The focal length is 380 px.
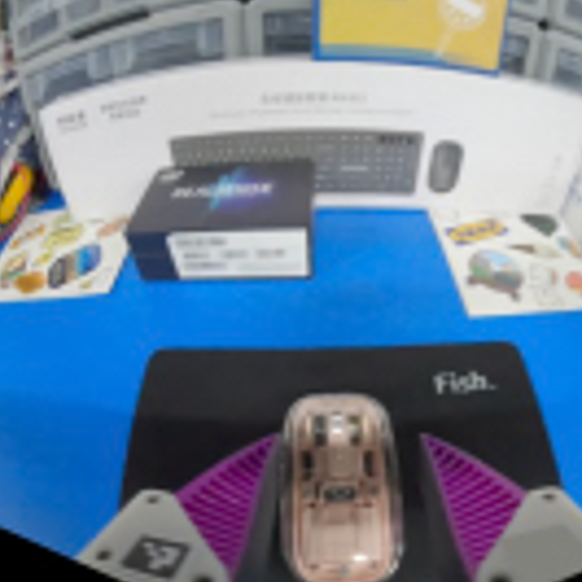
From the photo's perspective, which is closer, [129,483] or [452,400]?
[129,483]

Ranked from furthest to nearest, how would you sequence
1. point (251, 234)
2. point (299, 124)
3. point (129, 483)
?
point (299, 124), point (251, 234), point (129, 483)

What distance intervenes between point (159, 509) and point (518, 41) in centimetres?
43.3

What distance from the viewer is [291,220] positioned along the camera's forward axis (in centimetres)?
26.7

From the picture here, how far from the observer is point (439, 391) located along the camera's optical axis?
221 mm

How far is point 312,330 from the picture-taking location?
26.6cm

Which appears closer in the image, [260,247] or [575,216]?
[260,247]

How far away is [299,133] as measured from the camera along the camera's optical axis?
0.302m

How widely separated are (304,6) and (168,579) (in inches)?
14.89

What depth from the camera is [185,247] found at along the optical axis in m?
0.278

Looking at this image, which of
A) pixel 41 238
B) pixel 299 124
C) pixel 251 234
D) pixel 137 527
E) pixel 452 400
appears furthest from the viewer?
pixel 41 238

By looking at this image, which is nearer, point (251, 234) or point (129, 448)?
point (129, 448)

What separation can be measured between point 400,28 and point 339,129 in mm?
100

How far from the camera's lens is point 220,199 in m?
0.289

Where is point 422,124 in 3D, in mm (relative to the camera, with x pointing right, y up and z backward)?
(106, 140, -285)

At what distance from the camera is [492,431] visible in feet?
0.645

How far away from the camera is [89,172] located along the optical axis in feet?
1.104

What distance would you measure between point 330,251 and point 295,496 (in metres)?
0.204

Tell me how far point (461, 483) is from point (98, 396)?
0.234m

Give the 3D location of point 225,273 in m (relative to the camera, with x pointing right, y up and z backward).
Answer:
(-0.052, 0.014, -0.297)

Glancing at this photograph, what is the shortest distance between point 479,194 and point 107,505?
0.397 meters

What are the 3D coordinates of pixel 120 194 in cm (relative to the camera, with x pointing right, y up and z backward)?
(-17.7, 9.7, -35.6)

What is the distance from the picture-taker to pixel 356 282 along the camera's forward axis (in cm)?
29.3
